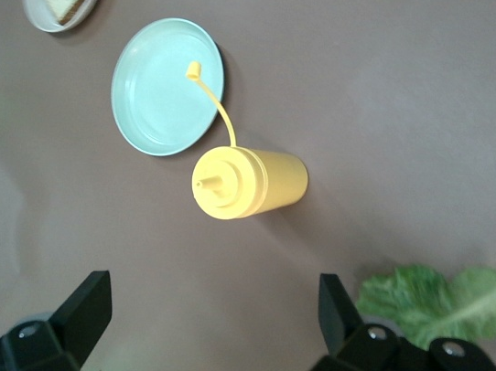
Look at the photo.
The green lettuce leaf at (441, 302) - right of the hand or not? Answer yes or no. yes
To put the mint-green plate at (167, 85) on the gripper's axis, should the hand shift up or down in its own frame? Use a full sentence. For pointing at the mint-green plate at (167, 85), the required vertical shift in the end effector's frame is up.
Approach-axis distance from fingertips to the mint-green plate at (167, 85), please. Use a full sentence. The forward distance from the fingertips along the gripper's pointing direction to the mint-green plate at (167, 85) is 37.9 centimeters.
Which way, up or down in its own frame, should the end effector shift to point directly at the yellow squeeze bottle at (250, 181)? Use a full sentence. To aim directly at the yellow squeeze bottle at (250, 181), the end effector must shift, in its own frame, up.
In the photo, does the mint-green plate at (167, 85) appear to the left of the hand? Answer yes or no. yes
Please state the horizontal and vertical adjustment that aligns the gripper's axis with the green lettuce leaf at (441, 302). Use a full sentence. The sideways and vertical offset from the gripper's axis to the green lettuce leaf at (441, 302) is 21.2 centimeters right and 11.1 centimeters down.
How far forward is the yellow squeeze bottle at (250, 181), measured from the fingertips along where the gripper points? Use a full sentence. Measured along the approach axis, the fingertips are short of the yellow squeeze bottle at (250, 181) by 12.6 centimeters.
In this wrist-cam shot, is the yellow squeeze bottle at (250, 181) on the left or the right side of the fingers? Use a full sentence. For alignment with the yellow squeeze bottle at (250, 181), the direction of travel is right.
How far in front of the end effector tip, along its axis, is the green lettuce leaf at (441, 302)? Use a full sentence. The along-axis distance from the fingertips to the green lettuce leaf at (441, 302) works out to 17.3 centimeters.
